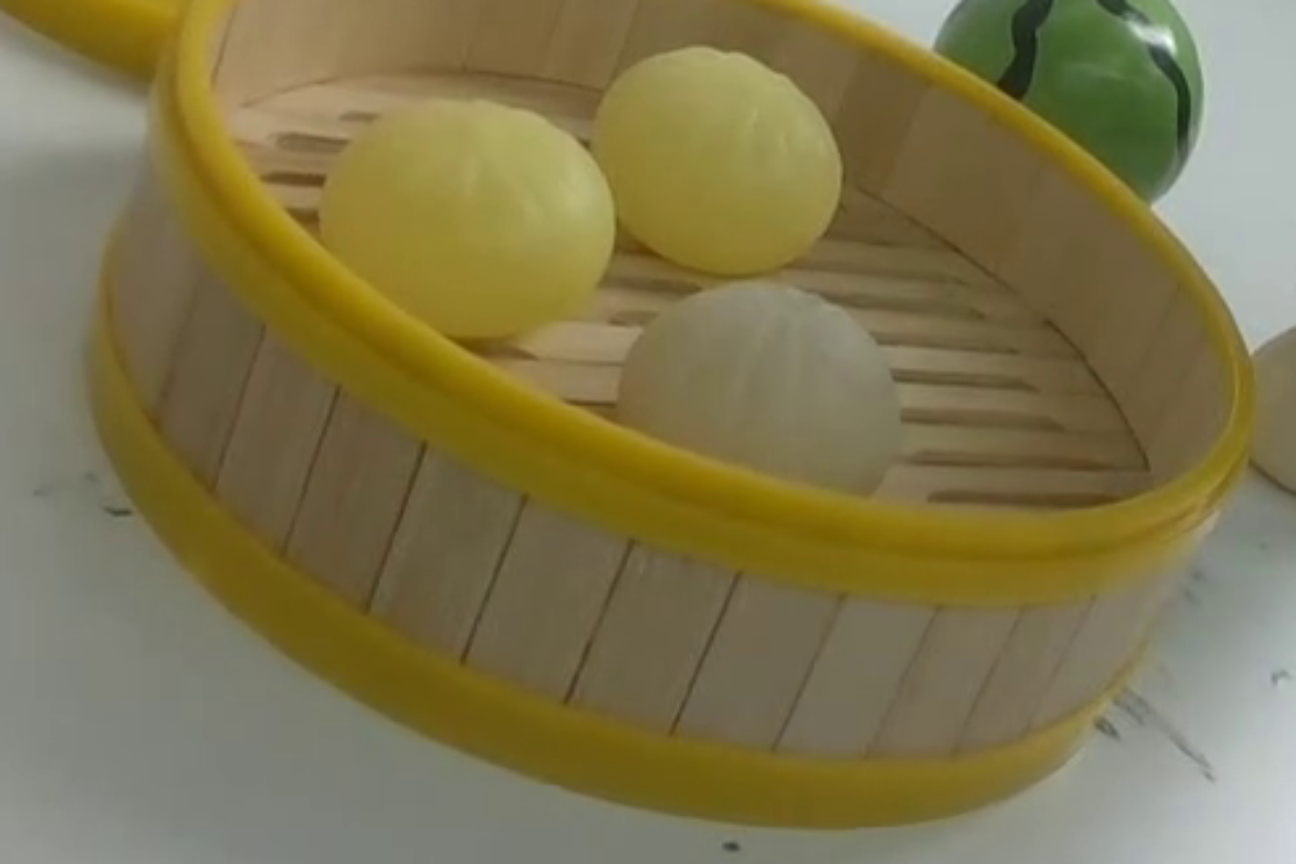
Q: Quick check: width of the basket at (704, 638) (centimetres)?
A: 19.8 centimetres.
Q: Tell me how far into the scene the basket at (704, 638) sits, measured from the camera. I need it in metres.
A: 0.394 metres.
